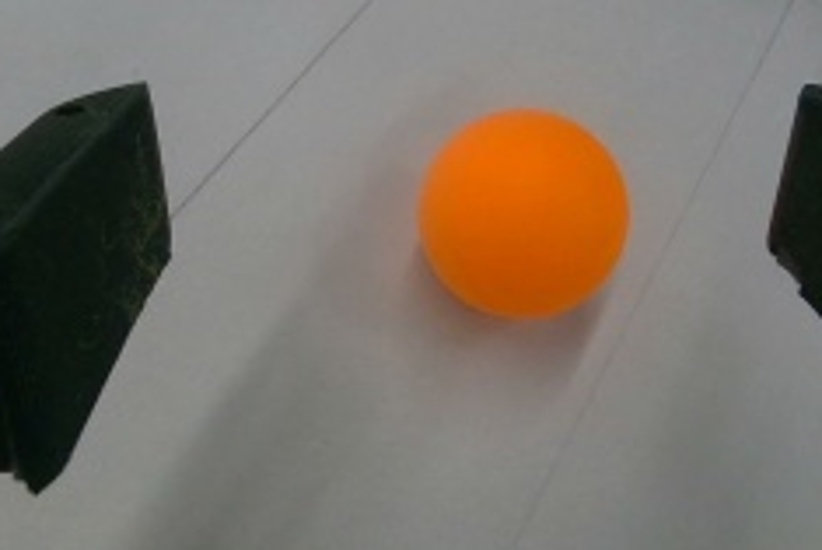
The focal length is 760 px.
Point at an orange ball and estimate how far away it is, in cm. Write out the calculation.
Pixel: (522, 204)
Endpoints: (524, 110), (524, 317)
Apparent size = 317 - 110 = 207 px
Physical size ~ 3.8 cm
Depth = focal length * physical size / apparent size = 760 * 3.8 / 207 = 14.0 cm
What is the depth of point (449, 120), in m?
0.179
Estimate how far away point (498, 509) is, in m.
0.143
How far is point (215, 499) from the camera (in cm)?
13.5
